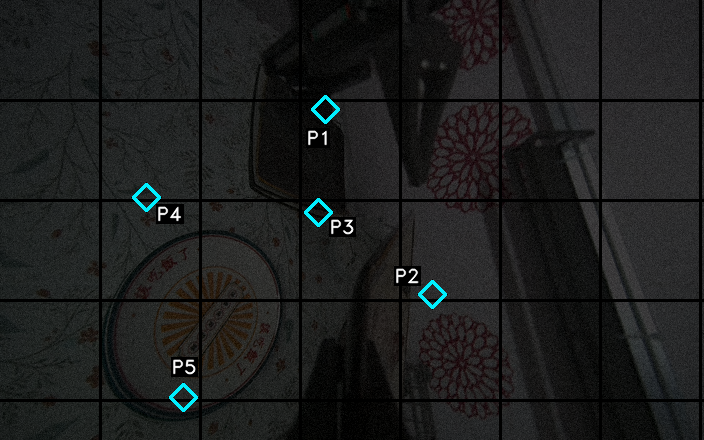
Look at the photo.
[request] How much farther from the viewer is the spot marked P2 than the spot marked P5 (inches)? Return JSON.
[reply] {"estimate_in": 10.5}
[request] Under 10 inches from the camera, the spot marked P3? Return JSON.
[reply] {"estimate": false}
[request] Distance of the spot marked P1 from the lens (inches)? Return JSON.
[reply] {"estimate_in": 8.3}
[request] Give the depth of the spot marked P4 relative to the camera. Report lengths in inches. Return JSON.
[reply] {"estimate_in": 11.3}
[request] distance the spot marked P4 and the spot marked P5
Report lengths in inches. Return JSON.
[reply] {"estimate_in": 8.2}
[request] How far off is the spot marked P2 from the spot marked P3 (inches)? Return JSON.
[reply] {"estimate_in": 11.4}
